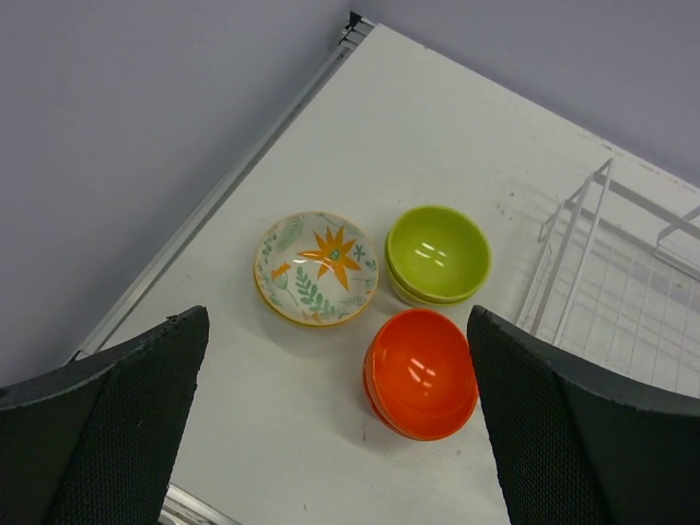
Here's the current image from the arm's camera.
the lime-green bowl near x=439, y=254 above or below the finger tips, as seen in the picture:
Above.
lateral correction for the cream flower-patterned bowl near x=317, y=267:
Left.
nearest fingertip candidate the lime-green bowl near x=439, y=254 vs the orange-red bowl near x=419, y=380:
The orange-red bowl.
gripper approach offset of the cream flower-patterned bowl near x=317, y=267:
22.6 cm.
